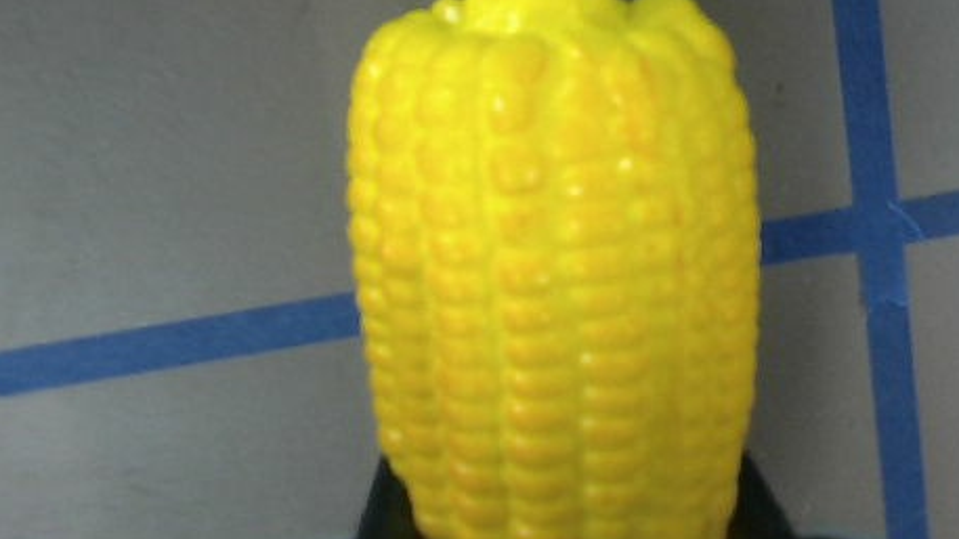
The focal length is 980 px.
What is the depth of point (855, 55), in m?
0.21
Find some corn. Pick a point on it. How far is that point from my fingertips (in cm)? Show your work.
Where the fingertips would meet: at (559, 481), depth: about 16.0 cm
Corn: at (555, 191), depth: about 10.1 cm
Ahead = object depth - fingertip depth = 10.1 - 16.0 = -5.9 cm
Right of the fingertips: about -0.5 cm
Down from the fingertips: about -5.1 cm
Total distance = sqrt(ahead^2 + right^2 + down^2) = sqrt((-5.9)^2 + (-0.5)^2 + (-5.1)^2) = 7.8 cm
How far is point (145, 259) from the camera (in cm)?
20.6
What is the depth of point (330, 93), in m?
0.20
